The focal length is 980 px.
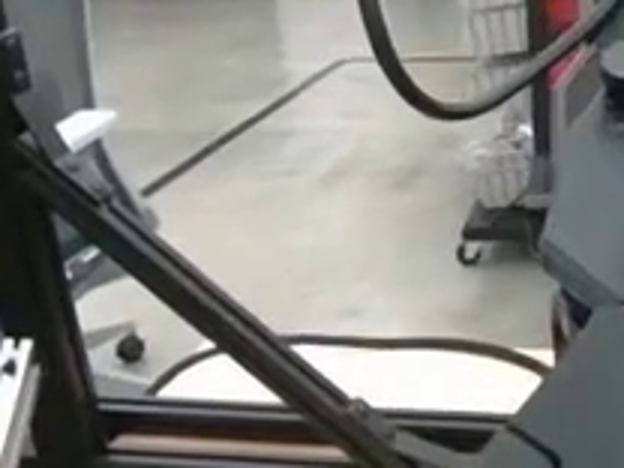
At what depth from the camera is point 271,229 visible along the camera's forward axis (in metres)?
3.066

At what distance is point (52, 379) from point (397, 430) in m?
0.216

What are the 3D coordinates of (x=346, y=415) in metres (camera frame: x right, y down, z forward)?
(0.023, 0.107, 0.593)

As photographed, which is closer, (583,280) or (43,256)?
(583,280)

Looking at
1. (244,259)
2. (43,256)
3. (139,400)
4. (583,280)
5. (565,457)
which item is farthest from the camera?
(244,259)

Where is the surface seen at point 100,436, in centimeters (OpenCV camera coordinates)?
(-13.1, 13.0, 68.5)

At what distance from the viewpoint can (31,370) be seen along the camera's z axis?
2.120 ft

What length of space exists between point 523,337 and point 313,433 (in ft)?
5.475

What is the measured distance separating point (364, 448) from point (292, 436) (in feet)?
0.251

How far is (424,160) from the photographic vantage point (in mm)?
3426

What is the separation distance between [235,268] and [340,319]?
48.3 cm

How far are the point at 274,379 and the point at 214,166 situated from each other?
3.096 metres

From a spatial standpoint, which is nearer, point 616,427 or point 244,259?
point 616,427

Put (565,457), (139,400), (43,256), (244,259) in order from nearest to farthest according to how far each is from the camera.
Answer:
(565,457) → (43,256) → (139,400) → (244,259)

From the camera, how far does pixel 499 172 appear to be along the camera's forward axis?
112.36 inches

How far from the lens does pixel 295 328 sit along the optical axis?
97.44 inches

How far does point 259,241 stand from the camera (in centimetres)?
298.5

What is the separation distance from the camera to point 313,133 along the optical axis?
12.727 feet

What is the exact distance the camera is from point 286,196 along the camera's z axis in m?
3.311

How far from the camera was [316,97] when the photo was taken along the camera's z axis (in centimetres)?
431.8

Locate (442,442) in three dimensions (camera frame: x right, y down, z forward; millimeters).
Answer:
(83, 131, 616)

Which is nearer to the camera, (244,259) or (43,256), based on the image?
(43,256)

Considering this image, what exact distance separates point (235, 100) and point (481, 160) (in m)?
1.603
